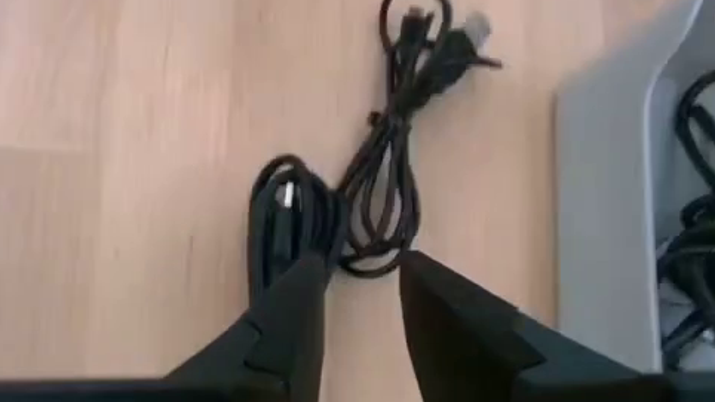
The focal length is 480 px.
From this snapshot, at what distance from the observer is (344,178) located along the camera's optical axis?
8.07 inches

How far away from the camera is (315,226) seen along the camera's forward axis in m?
0.182

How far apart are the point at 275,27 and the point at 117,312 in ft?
0.465

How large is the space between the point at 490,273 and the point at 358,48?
0.401 ft

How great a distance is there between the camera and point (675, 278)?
0.699 ft

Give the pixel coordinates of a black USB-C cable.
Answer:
(371, 163)

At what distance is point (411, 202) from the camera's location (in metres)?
0.202

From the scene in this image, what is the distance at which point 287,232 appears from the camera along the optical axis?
0.579ft

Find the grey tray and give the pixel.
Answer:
(620, 150)

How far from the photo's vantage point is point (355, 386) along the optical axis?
0.667ft

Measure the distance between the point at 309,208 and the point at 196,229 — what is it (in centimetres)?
5.5

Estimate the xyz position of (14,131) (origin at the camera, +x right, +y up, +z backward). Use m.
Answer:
(-0.141, 0.029, -0.185)

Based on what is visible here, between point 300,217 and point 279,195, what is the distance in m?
0.011

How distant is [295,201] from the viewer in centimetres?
18.0

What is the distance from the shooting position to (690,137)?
0.239 m

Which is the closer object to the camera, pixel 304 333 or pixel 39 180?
pixel 304 333

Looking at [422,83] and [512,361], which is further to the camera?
[422,83]

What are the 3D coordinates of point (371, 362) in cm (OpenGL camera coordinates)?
(0.6, -6.8, -20.5)
